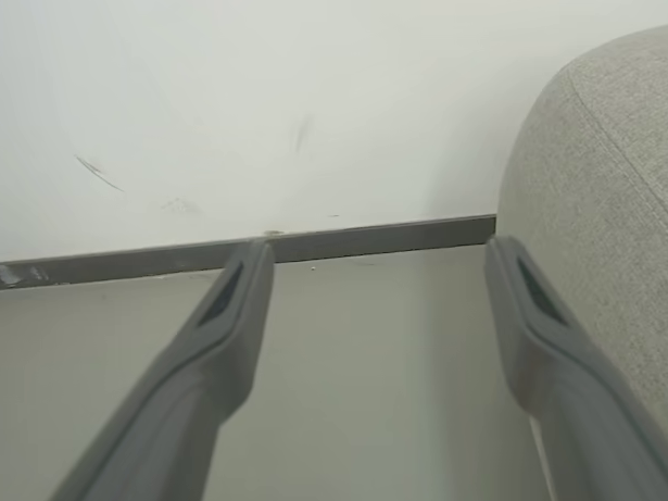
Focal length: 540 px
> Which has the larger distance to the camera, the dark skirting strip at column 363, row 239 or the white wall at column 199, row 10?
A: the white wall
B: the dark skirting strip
B: the dark skirting strip
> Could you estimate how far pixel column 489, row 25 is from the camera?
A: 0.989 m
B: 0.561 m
B: 0.561 m
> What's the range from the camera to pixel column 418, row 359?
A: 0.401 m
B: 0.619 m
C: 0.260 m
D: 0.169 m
B: 0.619 m
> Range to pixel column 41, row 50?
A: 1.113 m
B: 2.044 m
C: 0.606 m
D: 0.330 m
C: 0.606 m
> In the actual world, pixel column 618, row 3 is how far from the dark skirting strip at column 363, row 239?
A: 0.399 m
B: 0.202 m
A: 0.399 m
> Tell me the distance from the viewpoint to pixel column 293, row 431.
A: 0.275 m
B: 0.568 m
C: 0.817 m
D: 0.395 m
B: 0.568 m
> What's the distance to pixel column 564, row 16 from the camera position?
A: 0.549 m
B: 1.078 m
A: 0.549 m
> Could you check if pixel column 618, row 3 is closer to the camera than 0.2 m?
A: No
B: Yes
A: No
